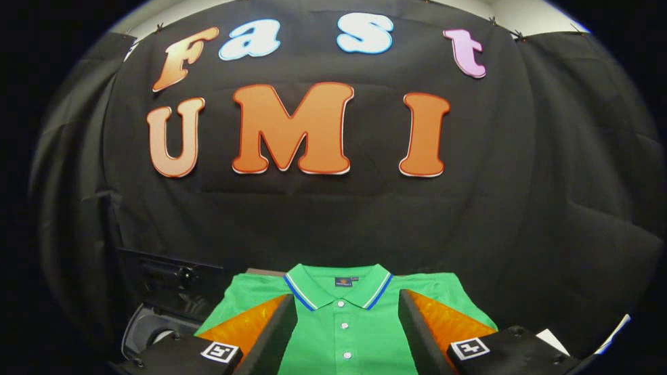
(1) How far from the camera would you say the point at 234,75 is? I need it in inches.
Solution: It's roughly 24.2in from the lens.
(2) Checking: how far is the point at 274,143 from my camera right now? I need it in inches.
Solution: Maybe 26.2in.
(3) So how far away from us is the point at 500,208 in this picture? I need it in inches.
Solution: 28.6in, roughly.
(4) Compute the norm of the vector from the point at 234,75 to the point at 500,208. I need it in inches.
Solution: I get 47.5in.
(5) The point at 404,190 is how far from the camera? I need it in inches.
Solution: I'd say 28.2in.
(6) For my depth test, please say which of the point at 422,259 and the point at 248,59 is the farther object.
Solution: Probably the point at 422,259.
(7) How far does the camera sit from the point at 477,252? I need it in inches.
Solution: It's roughly 30.1in from the lens.
